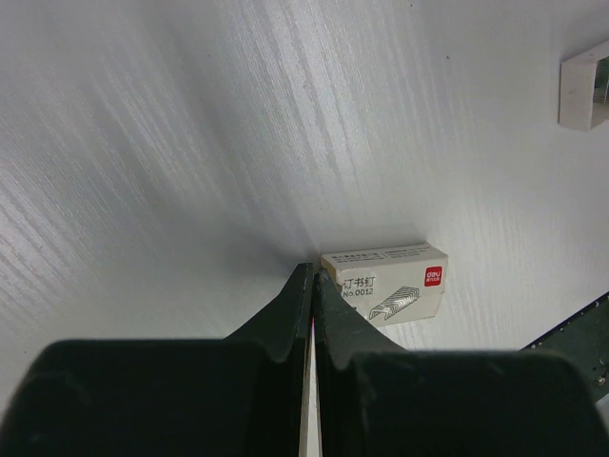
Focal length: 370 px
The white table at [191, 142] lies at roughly 11.5 cm from the camera.
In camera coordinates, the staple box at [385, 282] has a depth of 14.2 cm.
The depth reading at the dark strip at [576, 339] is 25.4 cm.
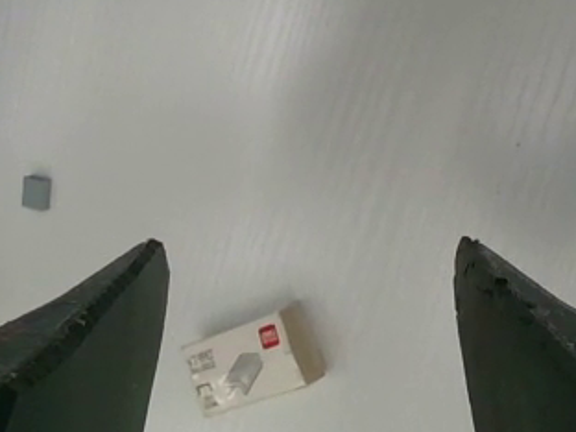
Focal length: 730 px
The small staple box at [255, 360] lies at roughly 28.6 cm from the camera.
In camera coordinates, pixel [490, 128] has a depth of 24.3 cm.
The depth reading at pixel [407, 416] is 27.5 cm.
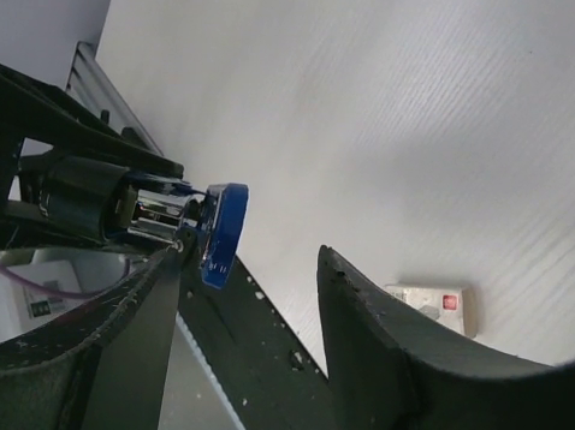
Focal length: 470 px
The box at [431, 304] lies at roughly 29.8 cm from the camera.
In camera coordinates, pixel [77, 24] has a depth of 66.7 cm.
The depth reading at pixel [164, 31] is 51.8 cm.
